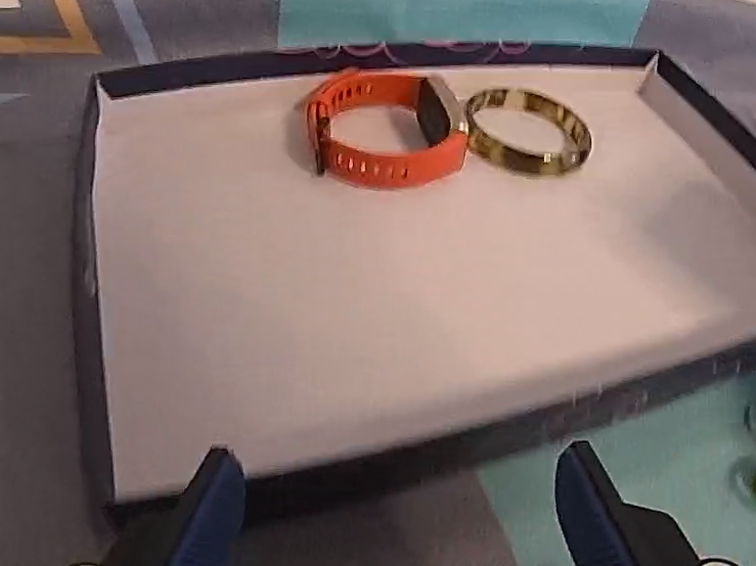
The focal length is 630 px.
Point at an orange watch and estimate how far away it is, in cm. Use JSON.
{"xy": [354, 88], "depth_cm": 26.5}
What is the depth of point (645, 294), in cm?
22.4
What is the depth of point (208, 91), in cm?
24.7
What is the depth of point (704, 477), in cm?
17.7
